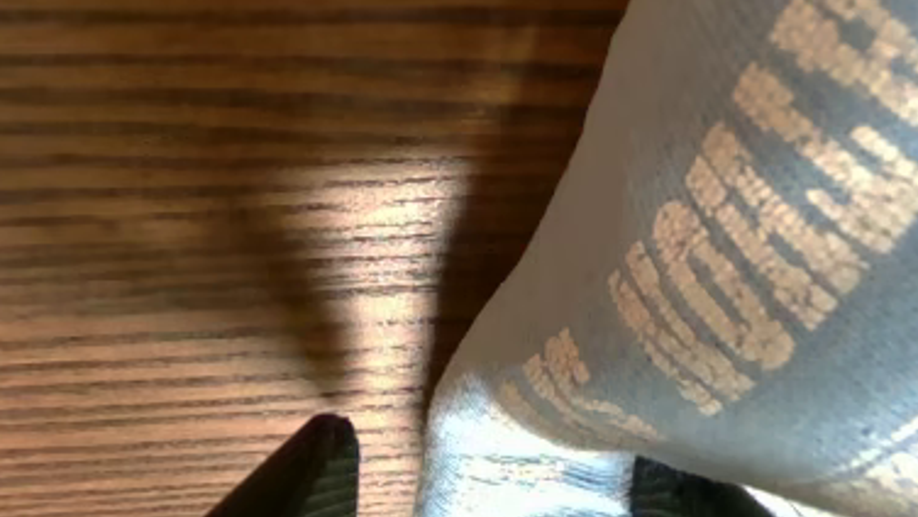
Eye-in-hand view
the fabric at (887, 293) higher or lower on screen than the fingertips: higher
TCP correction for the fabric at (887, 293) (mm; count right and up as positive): [+39, +28]
